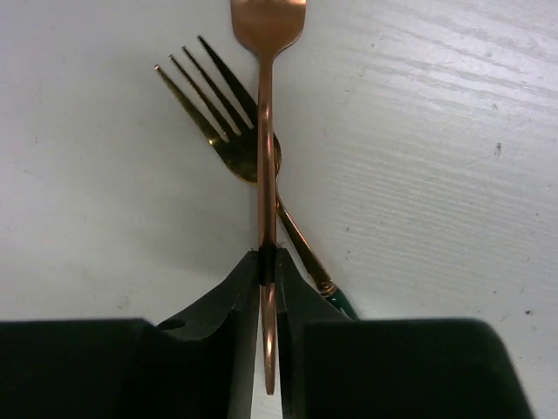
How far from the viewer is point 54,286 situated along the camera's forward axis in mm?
167

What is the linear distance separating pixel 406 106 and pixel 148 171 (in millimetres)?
104

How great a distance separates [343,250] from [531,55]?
3.73 inches

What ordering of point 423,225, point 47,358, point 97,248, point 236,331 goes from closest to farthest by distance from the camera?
point 47,358 < point 236,331 < point 423,225 < point 97,248

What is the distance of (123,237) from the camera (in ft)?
0.505

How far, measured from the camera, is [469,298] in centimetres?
14.3

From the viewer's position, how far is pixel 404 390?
2.9 cm

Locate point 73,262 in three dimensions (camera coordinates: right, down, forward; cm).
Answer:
(-9.8, 2.4, 16.1)

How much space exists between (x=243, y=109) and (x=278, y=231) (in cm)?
5.0

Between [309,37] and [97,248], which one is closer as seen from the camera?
[309,37]

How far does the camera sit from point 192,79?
5.07 inches

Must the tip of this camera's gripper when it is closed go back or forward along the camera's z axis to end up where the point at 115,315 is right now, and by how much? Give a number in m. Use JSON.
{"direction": "forward", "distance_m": 0.019}

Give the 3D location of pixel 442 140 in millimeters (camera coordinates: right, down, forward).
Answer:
(59, -26, 126)

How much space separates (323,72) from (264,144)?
3.3 cm

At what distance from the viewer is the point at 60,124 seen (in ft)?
0.460

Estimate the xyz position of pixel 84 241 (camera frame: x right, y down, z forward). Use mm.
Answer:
(-90, 13, 157)

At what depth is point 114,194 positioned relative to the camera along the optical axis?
0.484ft

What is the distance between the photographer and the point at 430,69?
0.391 ft

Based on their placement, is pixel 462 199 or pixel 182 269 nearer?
pixel 462 199

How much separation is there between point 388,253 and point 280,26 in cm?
9.5

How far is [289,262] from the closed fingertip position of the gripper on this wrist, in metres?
0.027

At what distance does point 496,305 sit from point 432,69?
0.099m

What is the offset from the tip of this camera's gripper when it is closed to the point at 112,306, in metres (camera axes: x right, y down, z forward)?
(-0.077, 0.027, 0.018)

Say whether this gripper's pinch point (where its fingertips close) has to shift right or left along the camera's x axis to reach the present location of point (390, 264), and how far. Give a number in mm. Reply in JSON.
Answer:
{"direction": "right", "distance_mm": 51}

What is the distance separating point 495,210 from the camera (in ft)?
0.425

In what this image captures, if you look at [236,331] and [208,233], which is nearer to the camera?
[236,331]

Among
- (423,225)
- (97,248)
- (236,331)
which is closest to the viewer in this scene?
(236,331)
